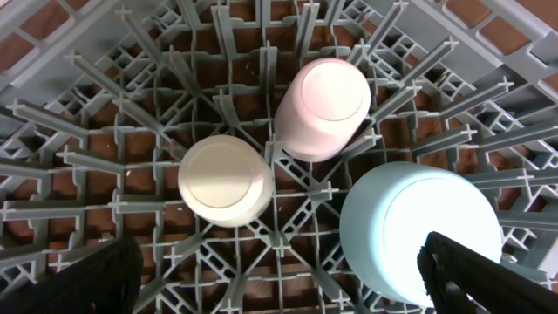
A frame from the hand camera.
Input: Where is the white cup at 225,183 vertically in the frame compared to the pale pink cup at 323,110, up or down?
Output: down
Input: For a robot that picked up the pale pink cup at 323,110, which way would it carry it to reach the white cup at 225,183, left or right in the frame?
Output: left
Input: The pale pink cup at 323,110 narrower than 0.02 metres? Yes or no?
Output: no
